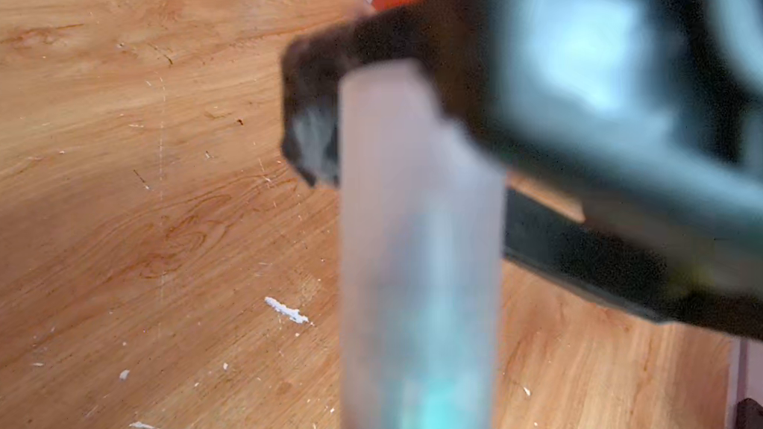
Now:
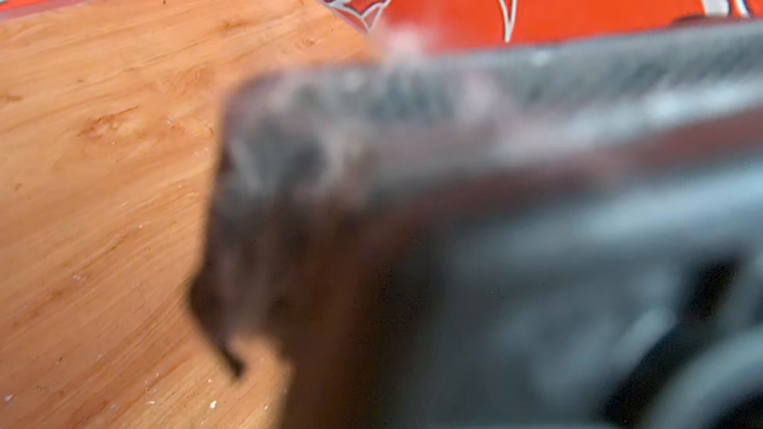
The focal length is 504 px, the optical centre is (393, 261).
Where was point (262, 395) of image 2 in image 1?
[193, 369]
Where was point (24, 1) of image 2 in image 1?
out of view
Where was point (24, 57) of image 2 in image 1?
out of view
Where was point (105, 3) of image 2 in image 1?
out of view
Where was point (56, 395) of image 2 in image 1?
out of view
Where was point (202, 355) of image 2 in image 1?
[119, 311]
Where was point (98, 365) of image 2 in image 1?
out of view
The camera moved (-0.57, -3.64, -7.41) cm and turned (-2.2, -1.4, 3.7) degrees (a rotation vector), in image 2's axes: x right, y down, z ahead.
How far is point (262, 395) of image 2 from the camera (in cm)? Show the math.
In image 1: (193, 369)
Lens distortion: small, but non-square pixels can throw off triangulation
Estimated depth ≈ 33.9 cm
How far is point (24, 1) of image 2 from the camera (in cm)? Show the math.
In image 1: out of view, so can't triangulate
Estimated depth ≈ 50.2 cm
